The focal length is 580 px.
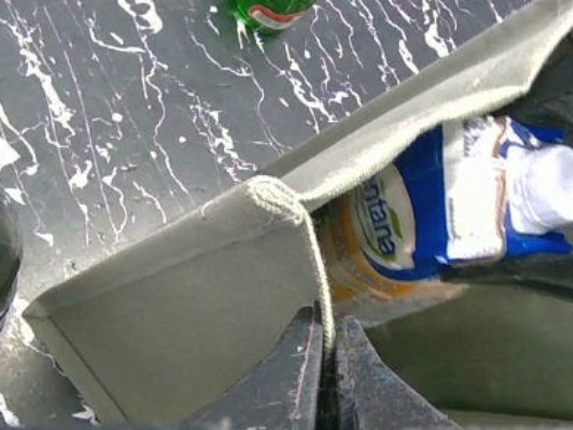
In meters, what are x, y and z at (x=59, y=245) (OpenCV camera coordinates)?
(-0.148, 0.020, 0.390)

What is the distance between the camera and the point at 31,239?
384mm

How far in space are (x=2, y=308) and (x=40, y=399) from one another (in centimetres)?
15.4

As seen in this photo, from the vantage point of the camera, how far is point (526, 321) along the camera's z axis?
0.291m

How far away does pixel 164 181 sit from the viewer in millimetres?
436

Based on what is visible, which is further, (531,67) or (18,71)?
(18,71)

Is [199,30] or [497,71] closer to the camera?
[497,71]

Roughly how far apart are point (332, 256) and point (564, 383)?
0.137 meters

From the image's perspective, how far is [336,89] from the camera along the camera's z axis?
1.771ft

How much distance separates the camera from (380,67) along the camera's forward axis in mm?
575

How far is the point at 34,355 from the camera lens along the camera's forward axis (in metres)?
0.364

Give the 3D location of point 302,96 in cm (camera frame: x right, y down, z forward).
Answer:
(1.5, -10.4, 51.9)

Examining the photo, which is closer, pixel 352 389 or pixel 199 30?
pixel 352 389

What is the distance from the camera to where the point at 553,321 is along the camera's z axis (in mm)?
279

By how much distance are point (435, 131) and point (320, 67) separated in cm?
35.1

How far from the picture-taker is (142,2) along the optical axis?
1.548 feet

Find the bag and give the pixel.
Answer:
[171, 320]

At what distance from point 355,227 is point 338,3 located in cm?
39.1
